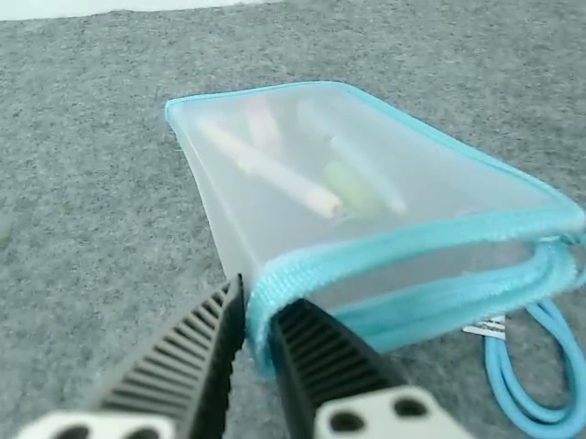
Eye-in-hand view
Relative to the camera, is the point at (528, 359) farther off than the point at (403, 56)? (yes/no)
No
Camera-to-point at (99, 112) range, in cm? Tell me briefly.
About 26.1 centimeters from the camera.
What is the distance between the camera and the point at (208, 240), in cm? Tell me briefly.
About 21.2 centimeters.
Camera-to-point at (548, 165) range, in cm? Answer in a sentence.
It's about 23.2 centimeters away.
